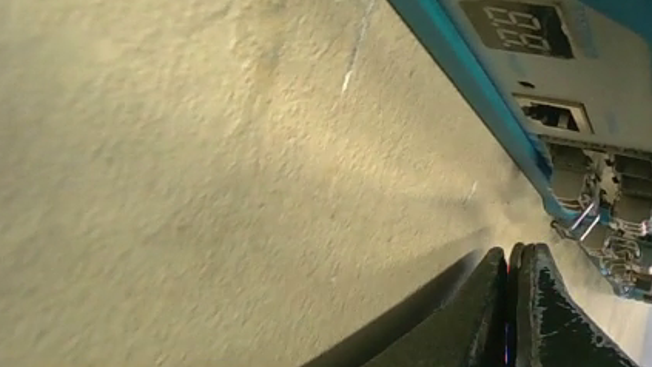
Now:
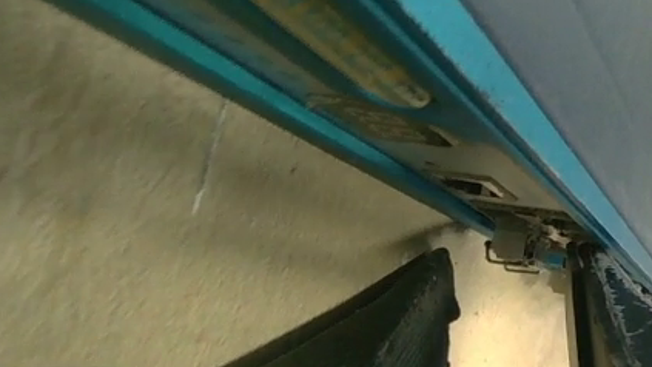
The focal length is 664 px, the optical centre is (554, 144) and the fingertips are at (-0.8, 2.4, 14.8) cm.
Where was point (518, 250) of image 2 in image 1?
[576, 192]
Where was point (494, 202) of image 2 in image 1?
[565, 137]
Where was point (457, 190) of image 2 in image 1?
[533, 120]
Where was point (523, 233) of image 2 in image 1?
[580, 175]
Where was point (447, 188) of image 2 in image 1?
[523, 118]
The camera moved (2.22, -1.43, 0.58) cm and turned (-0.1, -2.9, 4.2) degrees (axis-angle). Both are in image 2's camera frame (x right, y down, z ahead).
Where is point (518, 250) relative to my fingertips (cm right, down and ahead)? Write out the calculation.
Same point in image 1: (576, 192)
Lens distortion: small
With the camera's turn undone = (576, 192) rotated by (0.1, 2.9, -4.2) degrees = (613, 188)
Disparity in x = 613 − 518 = 95 px
Pixels from centre = 613 − 554 = 59 px
Depth = (focal length × move right − pixels from centre × move ahead) / disparity = (664 × 2.22 − 59 × 0.58) / 95 = (1474.08 − 34.22) / 95 = 1439.86 / 95 = 15.2 cm
Right of the camera = (x − centre x) × depth / focal length = (518 − 554) × 15.2 / 664 = -0.8 cm
Down from the camera = (y − centre y) × depth / focal length = (250 − 144) × 15.2 / 664 = 2.4 cm
Offset = (right, down, depth) − fingertips = (-0.8, 2.4, 15.2) − (-0.8, 2.4, 14.8) = (0.0, 0.0, 0.4) cm
If I closed now, would that point be between the fingertips? yes
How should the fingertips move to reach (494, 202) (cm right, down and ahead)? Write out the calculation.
Same point in image 1: (565, 137)
Lens distortion: small
With the camera's turn undone = (565, 137) rotated by (0.1, 2.9, -4.2) degrees = (598, 134)
Disparity in x = 598 − 494 = 104 px
Pixels from centre = 598 − 554 = 44 px
Depth = (focal length × move right − pixels from centre × move ahead) / disparity = (664 × 2.22 − 44 × 0.58) / 104 = (1474.08 − 25.52) / 104 = 1448.56 / 104 = 13.9 cm
Right of the camera = (x − centre x) × depth / focal length = (494 − 554) × 13.9 / 664 = -1.3 cm
Down from the camera = (y − centre y) × depth / focal length = (202 − 144) × 13.9 / 664 = 1.2 cm
Offset = (right, down, depth) − fingertips = (-1.3, 1.2, 13.9) − (-0.8, 2.4, 14.8) = (-0.5, -1.2, -0.9) cm
If I closed now, would that point be between the fingertips? maybe
